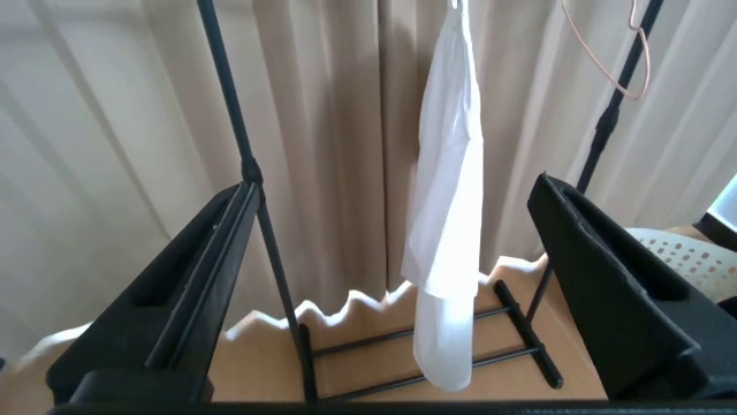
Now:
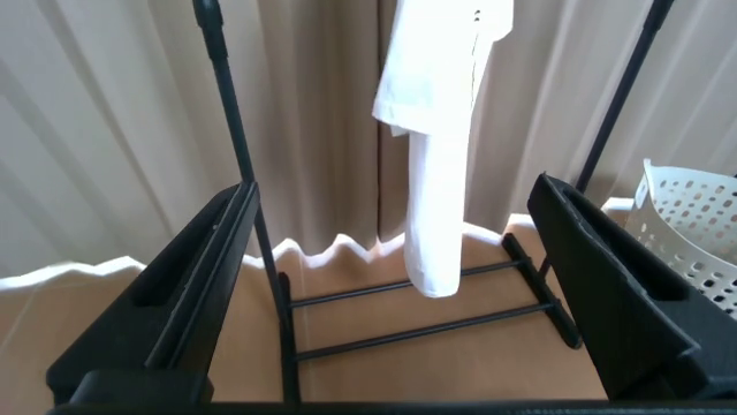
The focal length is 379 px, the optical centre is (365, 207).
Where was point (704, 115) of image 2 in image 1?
[667, 174]
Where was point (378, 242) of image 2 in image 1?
[386, 293]
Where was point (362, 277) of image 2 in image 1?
[373, 327]
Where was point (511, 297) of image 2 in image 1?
[503, 342]
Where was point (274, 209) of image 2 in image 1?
[294, 273]
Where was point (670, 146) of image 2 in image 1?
[641, 199]
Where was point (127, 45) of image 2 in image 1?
[176, 167]
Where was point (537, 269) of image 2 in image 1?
[524, 314]
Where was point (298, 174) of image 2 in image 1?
[315, 248]
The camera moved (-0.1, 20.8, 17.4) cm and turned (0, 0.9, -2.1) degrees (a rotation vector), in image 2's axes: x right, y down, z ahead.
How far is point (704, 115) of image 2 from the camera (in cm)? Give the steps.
Match in image 1: (667, 174)
Lens distortion: small
With the camera's turn undone = (667, 174) rotated by (0, -0.9, 2.1) degrees = (658, 185)
Parallax in y = 185 - 115 = 70 px
Pixels from centre = 185 - 207 = -22 px
Depth = (focal length × move down - pixels from centre × move ahead) / parallax = (379 × 20.8 - (-22) × 17.4) / 70 = (7883.2 - (-382.8)) / 70 = 8266 / 70 = 118.1 cm
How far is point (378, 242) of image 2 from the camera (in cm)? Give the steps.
Match in image 1: (386, 293)
Lens distortion: small
With the camera's turn undone = (386, 293) rotated by (0, -0.9, 2.1) degrees = (377, 294)
Parallax in y = 294 - 242 = 52 px
Pixels from centre = 294 - 207 = 87 px
Depth = (focal length × move down - pixels from centre × move ahead) / parallax = (379 × 20.8 - 87 × 17.4) / 52 = (7883.2 - 1513.8) / 52 = 6369.4 / 52 = 122.5 cm
